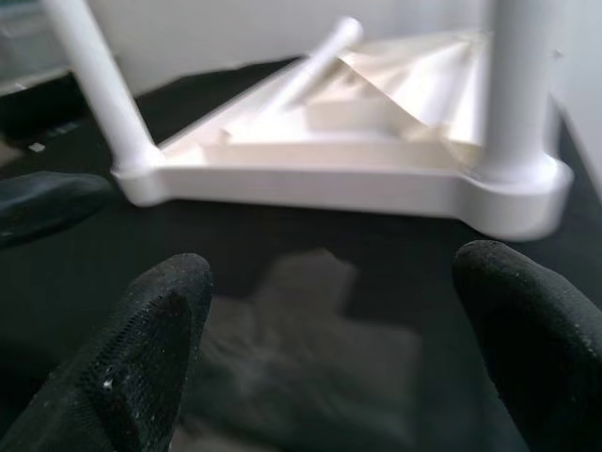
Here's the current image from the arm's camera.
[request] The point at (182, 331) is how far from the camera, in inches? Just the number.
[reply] 3.1
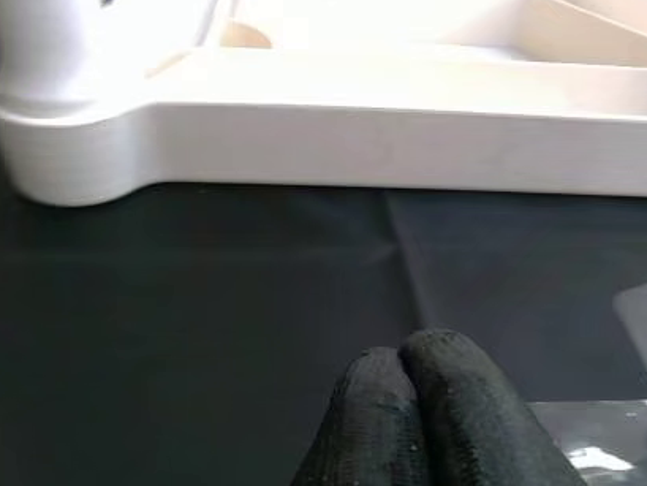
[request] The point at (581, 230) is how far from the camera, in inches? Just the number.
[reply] 11.2
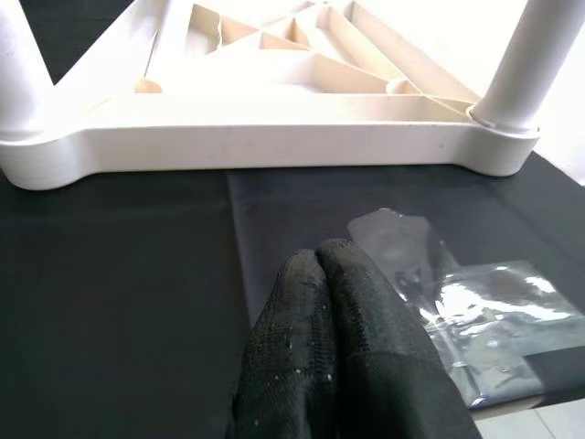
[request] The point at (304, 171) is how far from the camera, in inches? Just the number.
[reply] 12.3
